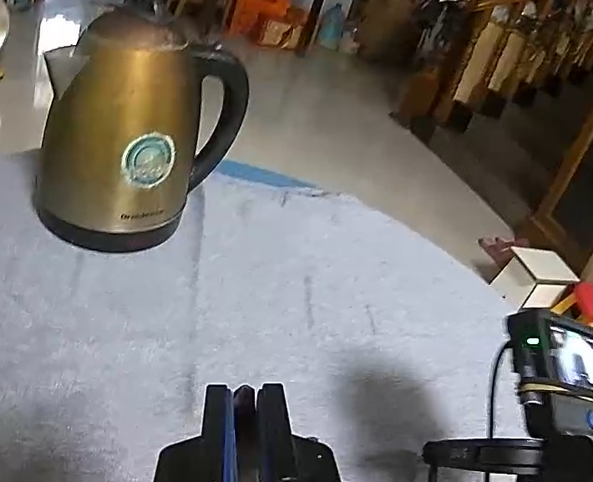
From the surface at (496,37) to the surface at (23,43) it is two hundred eighty-one centimetres.
The depth at the surface at (125,377) is thirty-five centimetres.
The z-distance from the camera to the surface at (417,110) is three hundred twenty centimetres.
Of the surface at (274,104) and the surface at (292,323), the more remote from the camera is the surface at (274,104).
By my estimate, the surface at (468,319) is fifty-six centimetres from the camera.
The direct distance between the surface at (468,319) and the surface at (417,110) works out to two hundred eighty-six centimetres.
In this image, the depth of the surface at (496,37) is roughly two hundred eighty-four centimetres.
